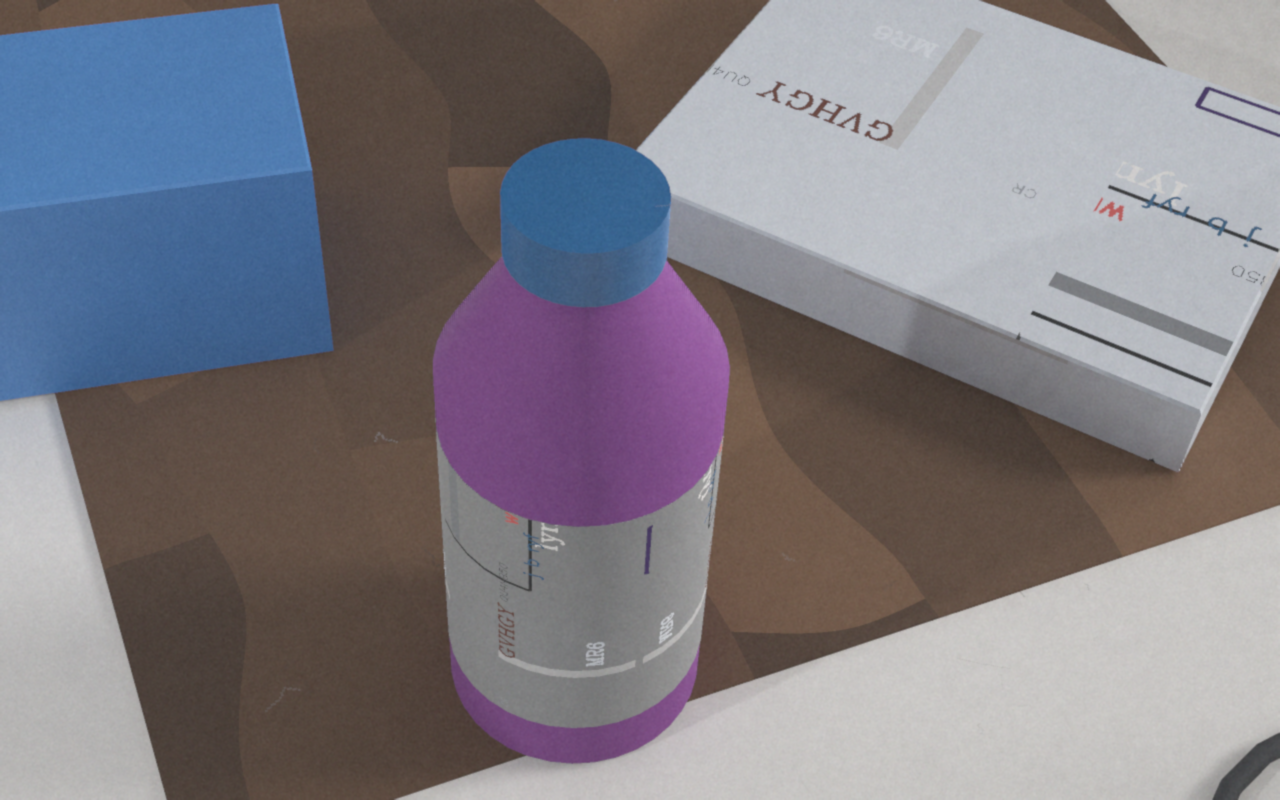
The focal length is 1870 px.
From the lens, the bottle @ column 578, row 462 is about 34 cm away.
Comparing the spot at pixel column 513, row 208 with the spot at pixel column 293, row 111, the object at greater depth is the spot at pixel column 293, row 111.
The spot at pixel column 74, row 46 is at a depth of 48 cm.
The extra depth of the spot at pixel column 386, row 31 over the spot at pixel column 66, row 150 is 14 cm.
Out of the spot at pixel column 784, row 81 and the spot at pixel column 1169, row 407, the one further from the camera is the spot at pixel column 784, row 81.
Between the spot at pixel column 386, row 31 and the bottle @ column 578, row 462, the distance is 29 cm.
